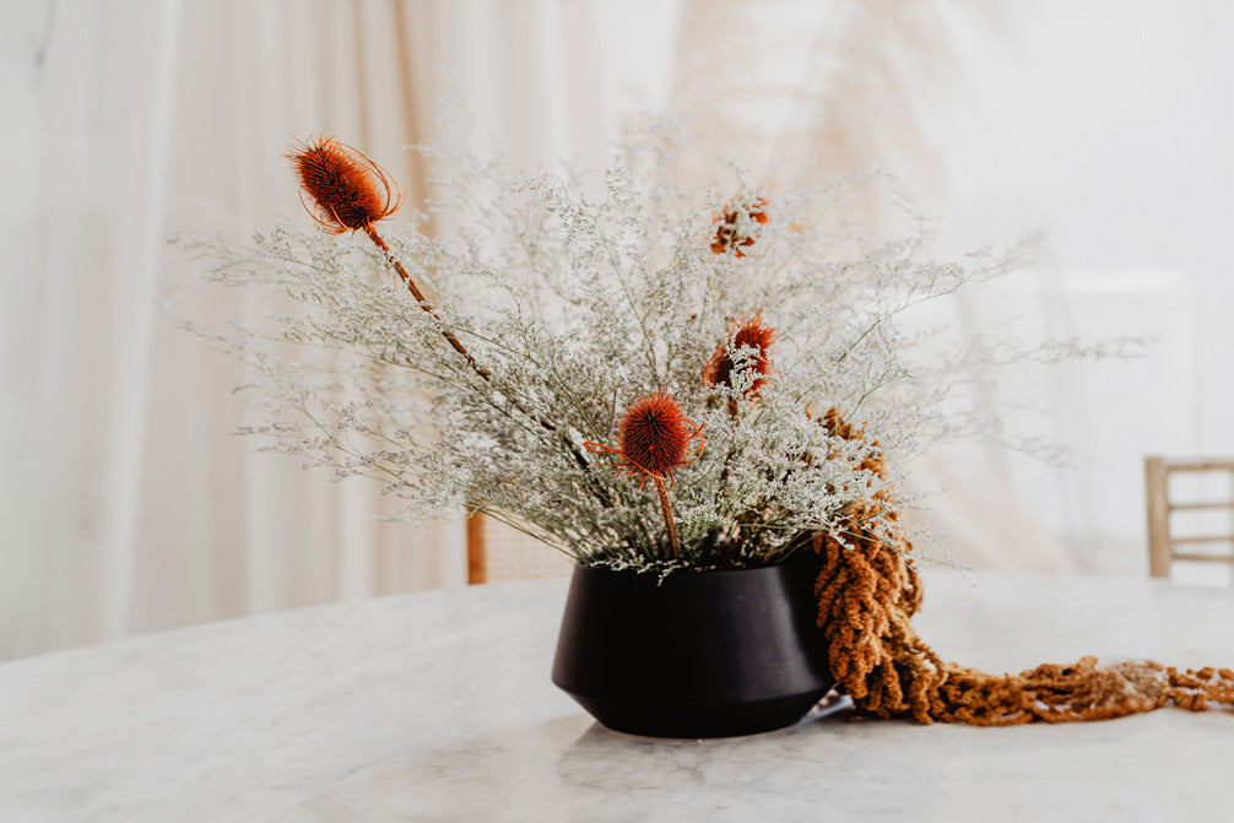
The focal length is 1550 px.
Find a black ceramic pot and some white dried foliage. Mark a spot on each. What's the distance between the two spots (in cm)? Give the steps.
Black ceramic pot: at (693, 650), depth ~ 110.4 cm
White dried foliage: at (605, 355), depth ~ 113.2 cm
Difference in the image plane ~ 22.2 cm
Depth difference = 113.2 - 110.4 = 2.8 cm
Distance = sqrt(difference in the image plane**2 + depth difference**2) = sqrt(22.2**2 + 2.8**2) = 22.4 cm
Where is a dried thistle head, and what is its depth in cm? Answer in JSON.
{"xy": [653, 438], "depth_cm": 98.8}
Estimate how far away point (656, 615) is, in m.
1.11
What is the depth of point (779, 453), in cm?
109.0
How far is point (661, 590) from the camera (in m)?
1.11
